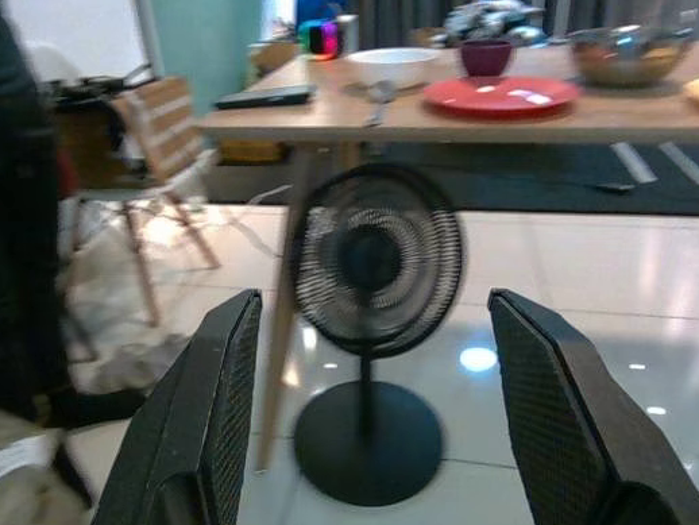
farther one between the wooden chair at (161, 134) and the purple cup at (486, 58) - the wooden chair
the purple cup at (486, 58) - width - 75 millimetres
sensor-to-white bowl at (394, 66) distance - 834 millimetres
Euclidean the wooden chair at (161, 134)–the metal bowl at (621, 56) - 1009 millimetres
